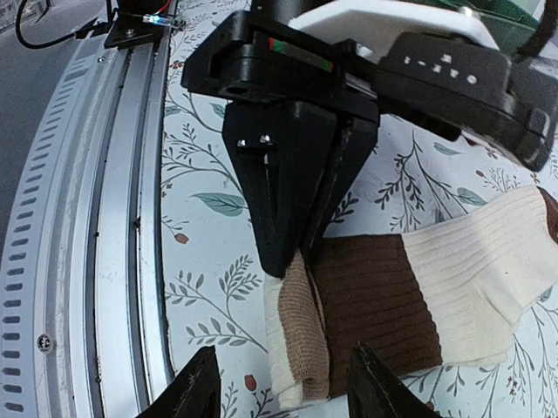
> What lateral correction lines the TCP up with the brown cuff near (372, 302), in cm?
right 4.6 cm
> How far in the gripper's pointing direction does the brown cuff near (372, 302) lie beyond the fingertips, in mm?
46 mm
